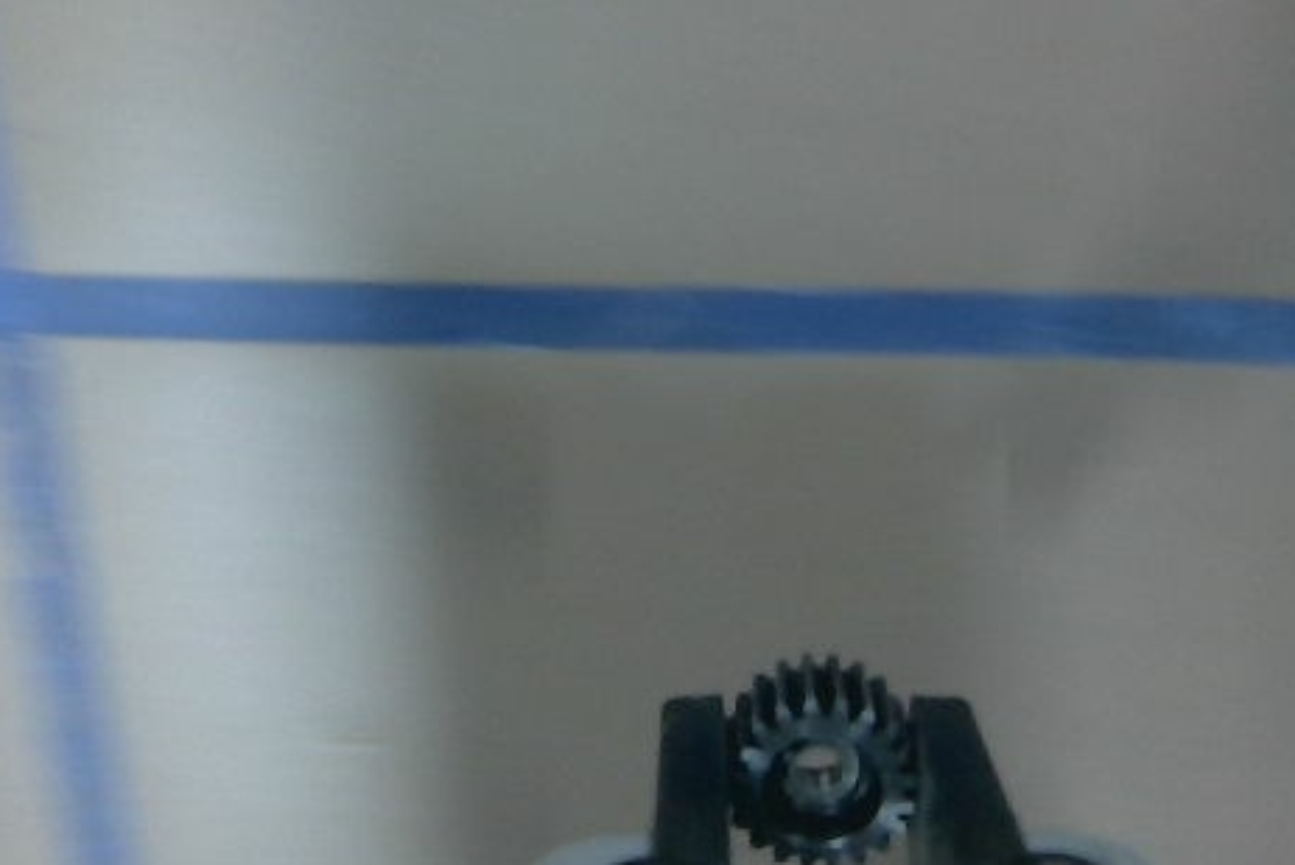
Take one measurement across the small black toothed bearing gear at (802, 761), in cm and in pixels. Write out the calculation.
Actual size ≈ 2.0 cm
Edge pixels: (731, 761), (913, 761)
Size in pixels = 913 - 731 = 182 px
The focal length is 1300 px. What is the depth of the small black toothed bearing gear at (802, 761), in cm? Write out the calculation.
Depth = focal length · actual size / size in pixels = 1300 · 2.0 / 182 = 14.3 cm
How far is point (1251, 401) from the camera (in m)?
0.20
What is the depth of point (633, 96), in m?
0.20
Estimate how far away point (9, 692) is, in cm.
23.0
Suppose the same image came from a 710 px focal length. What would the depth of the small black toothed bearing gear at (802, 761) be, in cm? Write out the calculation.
Depth = focal length · actual size / size in pixels = 710 · 2.0 / 182 = 7.8 cm
